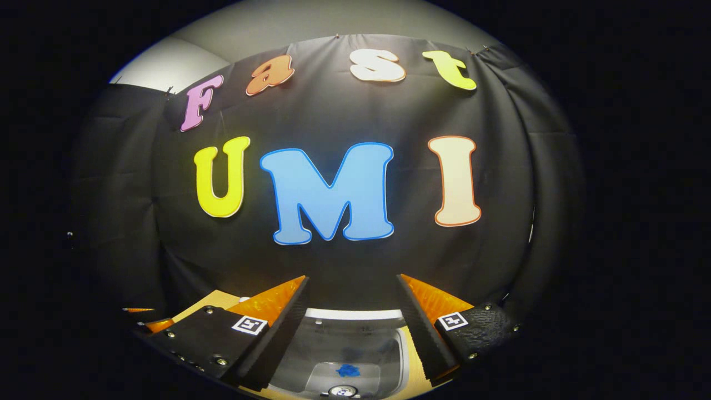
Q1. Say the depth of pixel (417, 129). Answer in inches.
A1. 17.0 in.

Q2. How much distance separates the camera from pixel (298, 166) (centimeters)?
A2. 43.8 cm.

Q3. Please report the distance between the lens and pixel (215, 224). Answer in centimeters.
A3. 48.1 cm.

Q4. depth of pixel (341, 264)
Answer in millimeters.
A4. 480 mm.

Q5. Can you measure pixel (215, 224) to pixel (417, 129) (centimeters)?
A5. 72.1 cm.

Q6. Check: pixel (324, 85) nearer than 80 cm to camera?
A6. Yes.

